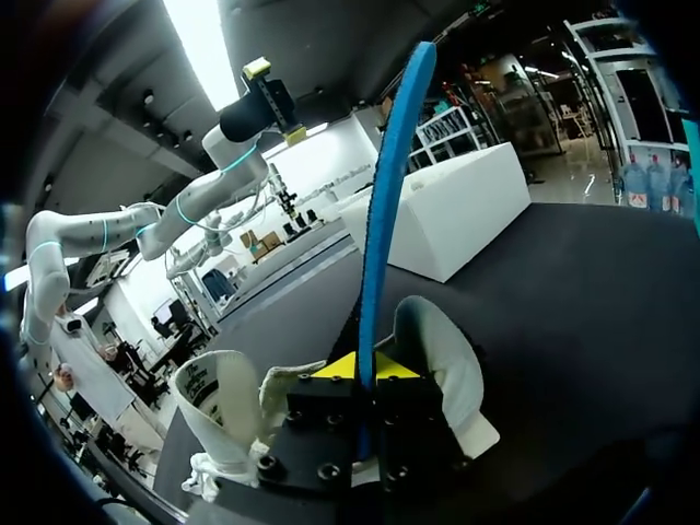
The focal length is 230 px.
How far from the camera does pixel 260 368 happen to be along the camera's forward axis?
0.381 m

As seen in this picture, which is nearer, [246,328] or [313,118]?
[246,328]

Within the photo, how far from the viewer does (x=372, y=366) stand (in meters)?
0.099

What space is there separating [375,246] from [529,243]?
1.101 feet

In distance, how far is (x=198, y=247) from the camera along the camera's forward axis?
1.388m

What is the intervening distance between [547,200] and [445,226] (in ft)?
8.604

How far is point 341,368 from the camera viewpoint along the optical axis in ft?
0.321

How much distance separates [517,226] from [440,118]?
337.0cm

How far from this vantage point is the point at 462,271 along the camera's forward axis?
0.337 meters

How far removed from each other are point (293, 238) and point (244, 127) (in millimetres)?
3418

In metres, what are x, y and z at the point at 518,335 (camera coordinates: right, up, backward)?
(0.150, -0.065, -0.184)

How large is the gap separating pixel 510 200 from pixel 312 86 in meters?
4.812

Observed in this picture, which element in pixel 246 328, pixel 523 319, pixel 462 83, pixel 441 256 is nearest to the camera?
pixel 523 319

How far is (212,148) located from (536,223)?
2.115 ft

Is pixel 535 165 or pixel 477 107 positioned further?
pixel 535 165

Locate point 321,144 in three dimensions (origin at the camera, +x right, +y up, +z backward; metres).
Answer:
(-0.939, 2.562, -4.184)

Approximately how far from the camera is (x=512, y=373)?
0.509 ft

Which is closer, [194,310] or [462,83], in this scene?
[194,310]

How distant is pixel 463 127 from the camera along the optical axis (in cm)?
259.9

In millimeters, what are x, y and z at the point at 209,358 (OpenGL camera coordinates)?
(-91, -52, -104)

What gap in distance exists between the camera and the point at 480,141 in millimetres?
2607

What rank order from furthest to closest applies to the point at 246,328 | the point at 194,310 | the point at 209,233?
the point at 194,310 > the point at 209,233 > the point at 246,328

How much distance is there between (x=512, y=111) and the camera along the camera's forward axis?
3.222 metres
